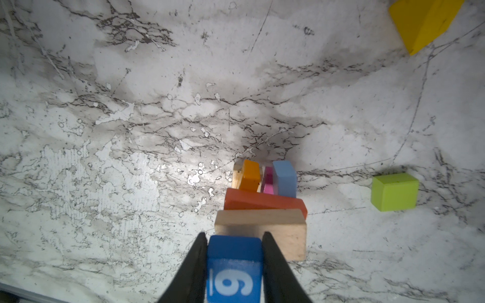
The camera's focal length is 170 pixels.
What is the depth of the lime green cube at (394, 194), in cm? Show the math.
Actual size ≈ 3.3 cm
Opposite edges: (393, 174), (396, 210)
Size in the image = √((396 − 393)² + (210 − 174)²) = 36 px
Distance from the camera = focal length × actual size ÷ size in the image = 170 × 3.3 ÷ 36 = 15.6 cm
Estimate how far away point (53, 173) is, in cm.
19.6
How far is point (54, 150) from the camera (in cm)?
18.7
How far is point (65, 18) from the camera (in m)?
0.147
